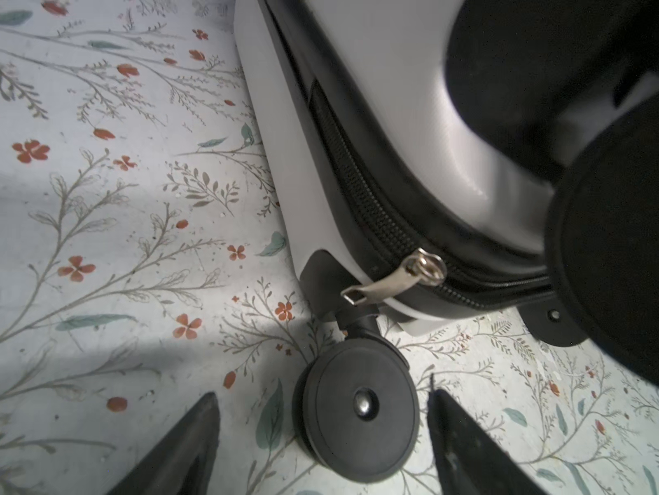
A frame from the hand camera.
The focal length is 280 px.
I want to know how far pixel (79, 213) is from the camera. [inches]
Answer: About 6.2 in.
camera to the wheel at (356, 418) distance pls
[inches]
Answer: About 5.0 in.
